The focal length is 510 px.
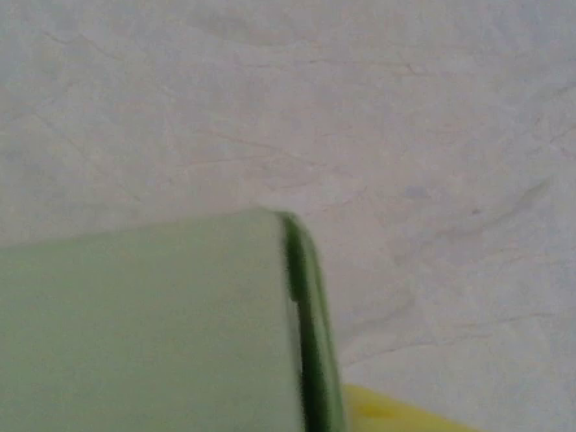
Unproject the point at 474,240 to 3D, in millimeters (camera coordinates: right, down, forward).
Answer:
(95, 12, 257)

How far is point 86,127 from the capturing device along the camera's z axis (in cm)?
21.8

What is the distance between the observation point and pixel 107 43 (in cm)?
21.9

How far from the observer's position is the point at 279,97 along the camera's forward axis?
0.771ft

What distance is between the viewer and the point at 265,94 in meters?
0.234

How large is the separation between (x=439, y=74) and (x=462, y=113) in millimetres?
23

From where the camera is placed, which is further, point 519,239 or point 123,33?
point 519,239

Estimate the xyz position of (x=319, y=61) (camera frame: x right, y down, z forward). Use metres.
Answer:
(0.015, -0.072, 0.239)

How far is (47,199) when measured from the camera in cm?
21.5

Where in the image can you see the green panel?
[95, 374]

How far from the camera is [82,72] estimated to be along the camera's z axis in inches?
8.56

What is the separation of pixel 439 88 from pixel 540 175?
7.2 centimetres

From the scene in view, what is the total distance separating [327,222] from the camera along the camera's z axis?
24.1cm

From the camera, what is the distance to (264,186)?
23.4cm

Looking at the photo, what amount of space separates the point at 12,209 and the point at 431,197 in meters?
0.190

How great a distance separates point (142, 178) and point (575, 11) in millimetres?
240

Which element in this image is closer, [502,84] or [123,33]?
[123,33]

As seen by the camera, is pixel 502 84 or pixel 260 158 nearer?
pixel 260 158
